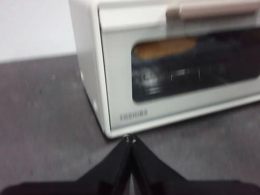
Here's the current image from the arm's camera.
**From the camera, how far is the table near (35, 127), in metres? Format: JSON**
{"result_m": 0.361}

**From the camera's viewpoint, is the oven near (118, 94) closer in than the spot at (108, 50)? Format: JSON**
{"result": false}

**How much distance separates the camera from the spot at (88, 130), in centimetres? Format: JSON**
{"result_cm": 34.9}

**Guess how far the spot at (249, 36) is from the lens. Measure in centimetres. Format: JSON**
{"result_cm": 28.6}

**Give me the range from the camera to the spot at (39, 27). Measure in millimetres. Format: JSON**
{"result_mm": 642}

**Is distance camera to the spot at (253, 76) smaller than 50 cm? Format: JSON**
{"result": true}

